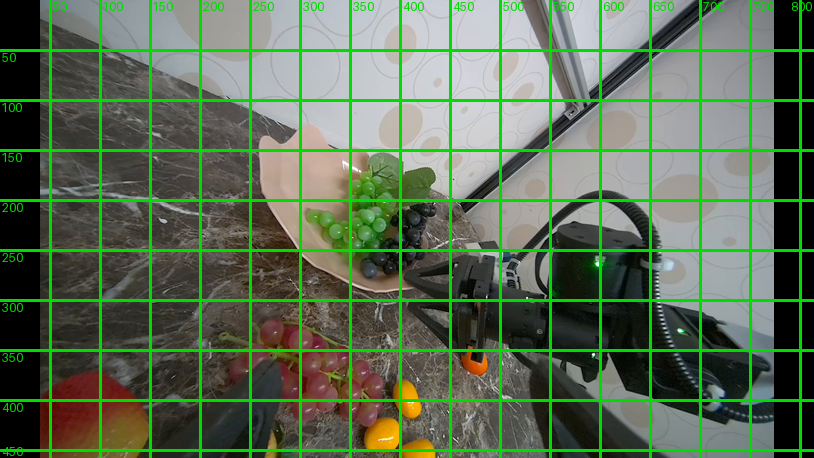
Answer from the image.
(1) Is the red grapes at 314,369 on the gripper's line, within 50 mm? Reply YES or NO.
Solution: NO.
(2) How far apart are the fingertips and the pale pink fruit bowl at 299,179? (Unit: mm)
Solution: 315 mm.
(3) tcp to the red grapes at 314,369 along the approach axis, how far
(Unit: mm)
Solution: 78 mm.
